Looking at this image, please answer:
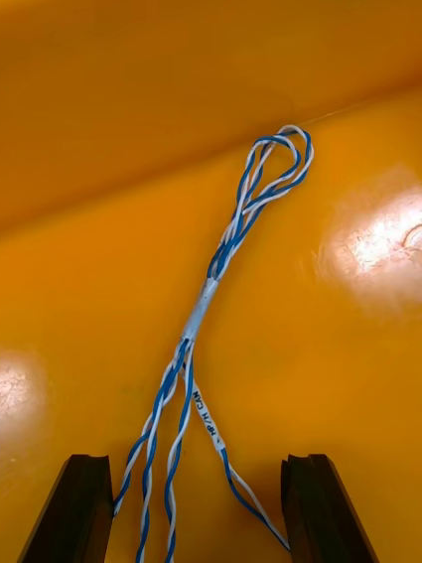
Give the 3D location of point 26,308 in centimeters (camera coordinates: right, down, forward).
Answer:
(-5.7, 0.8, 11.8)

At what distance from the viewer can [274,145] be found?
12.8 cm

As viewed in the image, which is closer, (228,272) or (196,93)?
(196,93)

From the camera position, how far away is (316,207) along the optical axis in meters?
0.126

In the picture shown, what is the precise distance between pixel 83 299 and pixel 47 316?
0.040ft

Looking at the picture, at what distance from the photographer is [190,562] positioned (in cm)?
10.4

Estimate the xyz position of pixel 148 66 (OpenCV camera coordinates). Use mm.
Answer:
(-14, -48, 86)

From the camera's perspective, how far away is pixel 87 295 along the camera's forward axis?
4.70 inches

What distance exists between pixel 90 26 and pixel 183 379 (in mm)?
89

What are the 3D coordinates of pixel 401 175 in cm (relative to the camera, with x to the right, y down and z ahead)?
(6.2, -3.5, 12.8)

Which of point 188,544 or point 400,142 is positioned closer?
point 188,544

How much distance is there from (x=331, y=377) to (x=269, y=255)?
0.133 feet

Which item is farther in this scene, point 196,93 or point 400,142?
point 400,142

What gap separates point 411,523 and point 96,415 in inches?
3.60

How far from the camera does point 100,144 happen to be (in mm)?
104

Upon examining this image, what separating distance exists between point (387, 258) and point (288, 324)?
38mm

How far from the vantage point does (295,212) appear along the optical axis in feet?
0.411

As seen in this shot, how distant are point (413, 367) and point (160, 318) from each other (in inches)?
2.99

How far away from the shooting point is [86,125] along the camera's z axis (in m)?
0.096

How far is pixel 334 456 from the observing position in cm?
11.1

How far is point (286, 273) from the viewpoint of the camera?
0.398 ft
